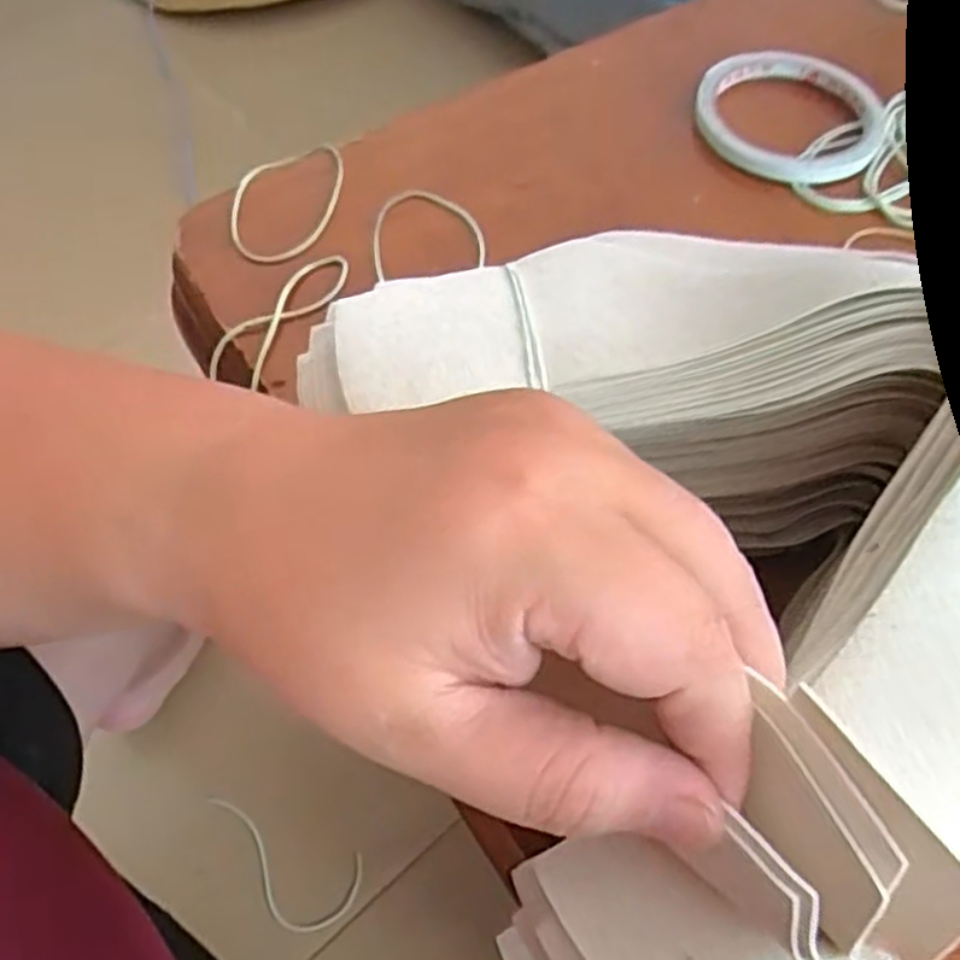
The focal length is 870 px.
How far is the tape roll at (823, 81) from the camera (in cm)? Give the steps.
Opposite edges: (694, 117), (885, 117)
True size ≈ 9.6 cm
Size in the image = 885 - 694 = 191 px
Depth = focal length * true size / size in the image = 870 * 9.6 / 191 = 43.7 cm
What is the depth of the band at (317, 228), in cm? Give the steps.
Opposite edges: (285, 157), (285, 262)
True size ≈ 4.9 cm
Size in the image = 262 - 157 = 105 px
Depth = focal length * true size / size in the image = 870 * 4.9 / 105 = 40.6 cm
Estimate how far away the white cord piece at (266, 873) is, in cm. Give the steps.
Opposite edges: (209, 802), (363, 864)
True size ≈ 12.6 cm
Size in the image = sqrt((363 - 209)^2 + (864 - 802)^2) = 166 px
Depth = focal length * true size / size in the image = 870 * 12.6 / 166 = 66.0 cm
